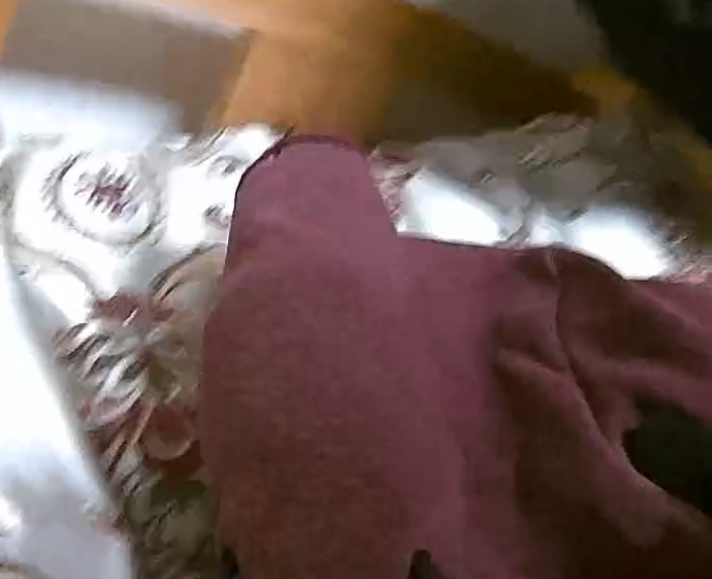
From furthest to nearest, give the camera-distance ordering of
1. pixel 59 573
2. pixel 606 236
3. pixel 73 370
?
1. pixel 606 236
2. pixel 73 370
3. pixel 59 573

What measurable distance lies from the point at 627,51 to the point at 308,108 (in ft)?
0.707

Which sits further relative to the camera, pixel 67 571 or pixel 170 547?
pixel 170 547

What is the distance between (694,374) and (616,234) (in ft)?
0.853

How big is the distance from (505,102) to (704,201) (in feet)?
0.563

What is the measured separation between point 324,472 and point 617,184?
15.45 inches

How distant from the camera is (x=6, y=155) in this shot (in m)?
0.360

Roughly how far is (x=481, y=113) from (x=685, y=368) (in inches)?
15.74

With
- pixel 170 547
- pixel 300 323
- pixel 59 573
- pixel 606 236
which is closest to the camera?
pixel 300 323

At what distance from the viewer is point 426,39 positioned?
523 mm

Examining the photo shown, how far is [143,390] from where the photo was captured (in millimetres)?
267

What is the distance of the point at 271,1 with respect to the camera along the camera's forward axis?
1.476 feet

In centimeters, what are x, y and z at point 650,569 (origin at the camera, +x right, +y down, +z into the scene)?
(7.5, 6.8, 17.6)

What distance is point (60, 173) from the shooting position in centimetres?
37.2

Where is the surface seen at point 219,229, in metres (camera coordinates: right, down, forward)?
(-0.069, -0.031, 0.386)

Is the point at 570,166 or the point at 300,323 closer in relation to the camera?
the point at 300,323

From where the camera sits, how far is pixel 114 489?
0.234 metres

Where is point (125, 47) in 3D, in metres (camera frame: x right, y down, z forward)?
(-0.138, -0.150, 0.442)

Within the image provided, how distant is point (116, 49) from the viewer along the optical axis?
17.29 inches

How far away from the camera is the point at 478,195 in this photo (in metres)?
0.468

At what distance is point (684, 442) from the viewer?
198 mm

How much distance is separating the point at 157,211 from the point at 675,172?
35.4 cm

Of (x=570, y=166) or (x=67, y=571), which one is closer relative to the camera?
(x=67, y=571)
